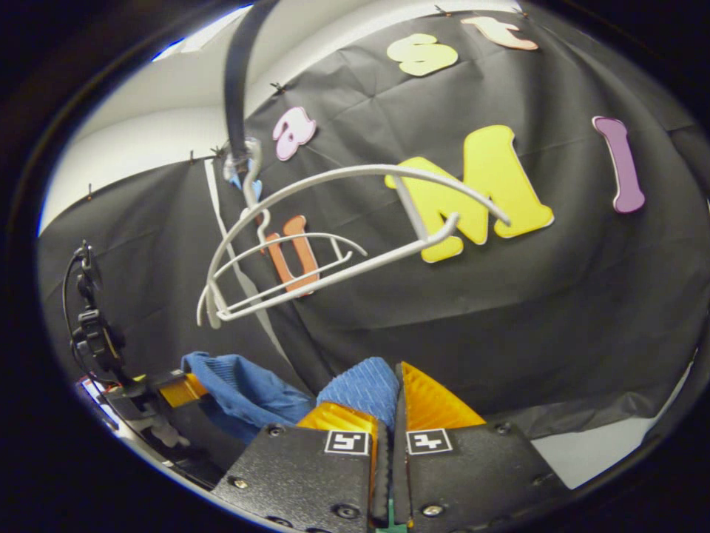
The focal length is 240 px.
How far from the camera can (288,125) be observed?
2.348ft

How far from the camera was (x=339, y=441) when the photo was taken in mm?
56

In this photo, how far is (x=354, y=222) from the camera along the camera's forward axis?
2.228 feet

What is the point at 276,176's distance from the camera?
80.0 cm

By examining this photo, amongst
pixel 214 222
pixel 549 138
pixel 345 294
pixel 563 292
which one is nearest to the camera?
pixel 549 138

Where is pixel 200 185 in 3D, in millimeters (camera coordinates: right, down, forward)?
(-801, -459, 936)

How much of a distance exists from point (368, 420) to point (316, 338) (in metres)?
0.891

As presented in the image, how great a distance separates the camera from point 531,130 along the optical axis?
1.102 feet

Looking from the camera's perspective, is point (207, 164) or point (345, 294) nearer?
point (345, 294)

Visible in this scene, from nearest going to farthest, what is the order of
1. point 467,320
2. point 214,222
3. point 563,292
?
point 563,292
point 467,320
point 214,222

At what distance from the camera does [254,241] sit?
944mm

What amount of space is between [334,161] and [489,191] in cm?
46.1

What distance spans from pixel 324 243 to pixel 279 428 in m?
0.717

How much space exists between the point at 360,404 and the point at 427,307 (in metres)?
0.577

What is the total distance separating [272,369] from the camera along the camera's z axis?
0.959 meters

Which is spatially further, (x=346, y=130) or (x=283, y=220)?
(x=283, y=220)

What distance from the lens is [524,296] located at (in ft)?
1.522

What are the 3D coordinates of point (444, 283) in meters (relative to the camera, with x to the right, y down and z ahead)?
(0.232, 0.049, 0.577)

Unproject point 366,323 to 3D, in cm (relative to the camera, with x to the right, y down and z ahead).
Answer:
(3.5, 21.3, 75.3)

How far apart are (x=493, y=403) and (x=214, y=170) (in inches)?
68.00

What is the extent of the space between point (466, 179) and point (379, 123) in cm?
31.2

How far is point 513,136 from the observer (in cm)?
36.5

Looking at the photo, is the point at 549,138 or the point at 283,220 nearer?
the point at 549,138
